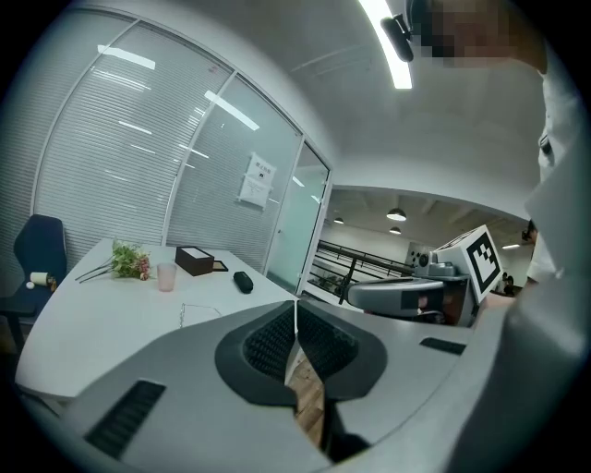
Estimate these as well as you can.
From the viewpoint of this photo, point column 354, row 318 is 7 centimeters away.
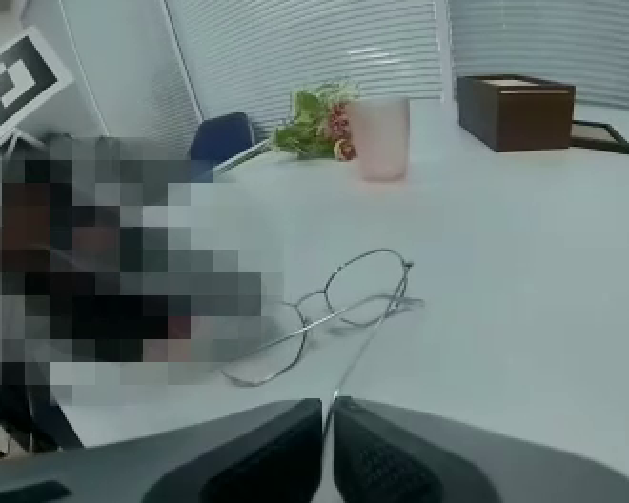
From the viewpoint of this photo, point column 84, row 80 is 161 centimeters away.
